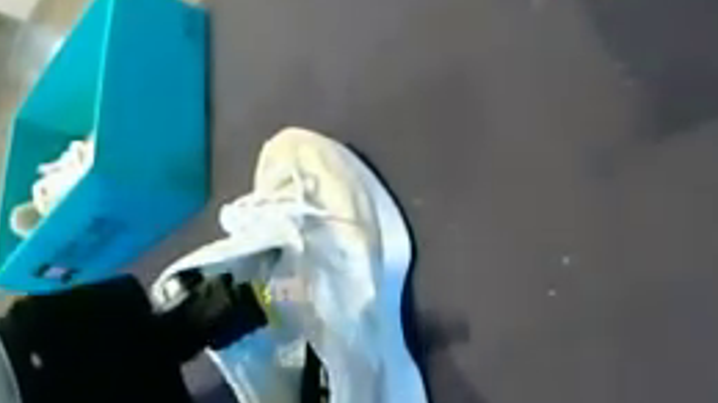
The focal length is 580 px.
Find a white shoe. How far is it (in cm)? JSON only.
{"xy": [316, 238], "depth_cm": 37.3}
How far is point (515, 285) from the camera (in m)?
0.345
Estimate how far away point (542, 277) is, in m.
0.332
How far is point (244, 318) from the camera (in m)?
0.284
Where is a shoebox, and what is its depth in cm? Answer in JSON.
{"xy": [125, 81], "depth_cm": 56.9}
